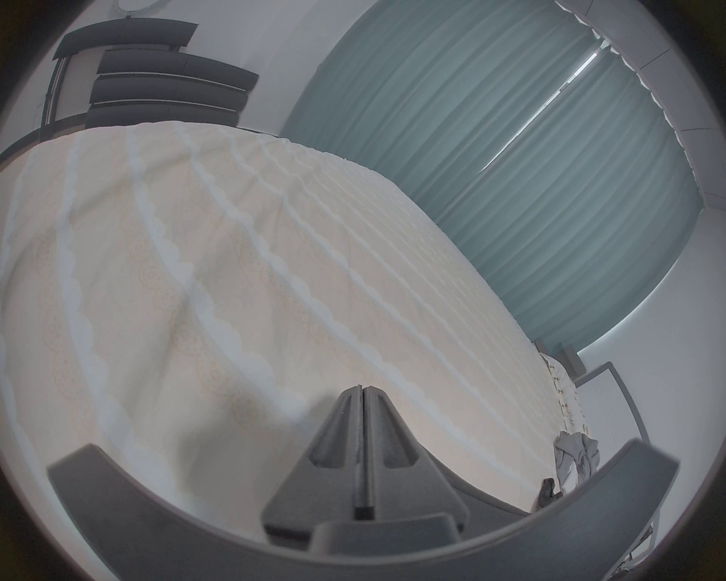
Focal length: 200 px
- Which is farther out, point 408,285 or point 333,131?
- Point 333,131
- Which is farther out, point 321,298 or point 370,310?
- Point 370,310
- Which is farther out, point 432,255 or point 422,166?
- Point 422,166
